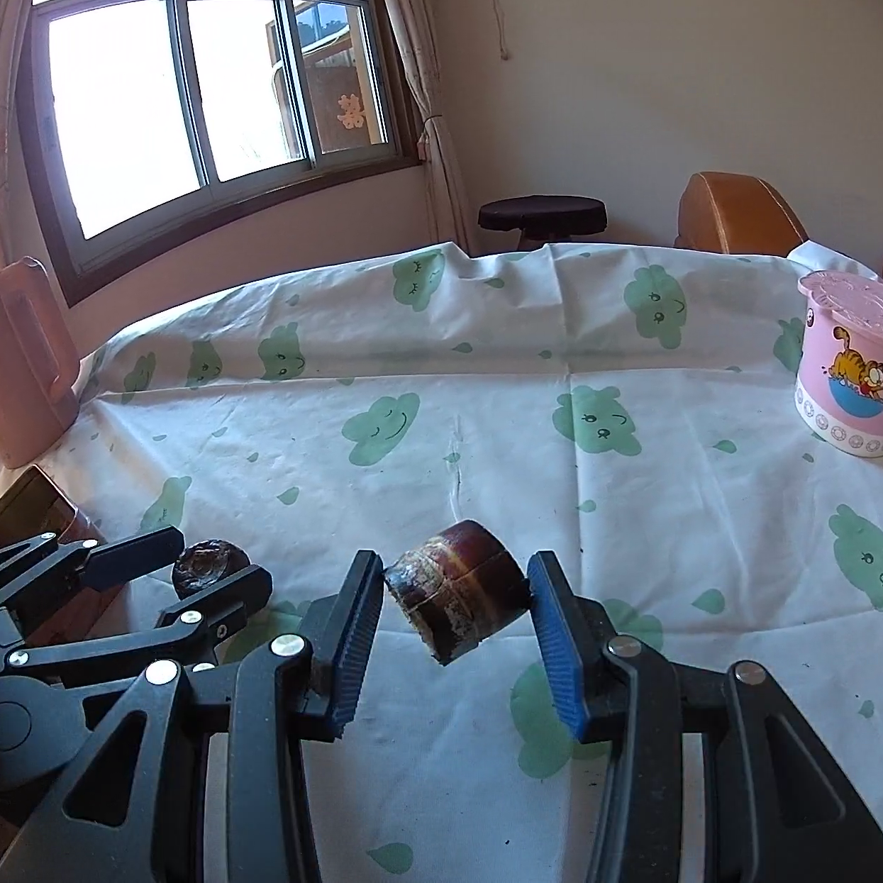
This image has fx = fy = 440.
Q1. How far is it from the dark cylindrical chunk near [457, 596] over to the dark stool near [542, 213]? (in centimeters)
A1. I get 190.9 cm.

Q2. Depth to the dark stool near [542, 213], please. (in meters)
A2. Close to 1.649 m.

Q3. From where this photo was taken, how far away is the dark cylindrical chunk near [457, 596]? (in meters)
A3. That's 0.105 m.

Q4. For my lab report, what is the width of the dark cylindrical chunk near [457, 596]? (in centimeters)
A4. Maybe 3.2 cm.

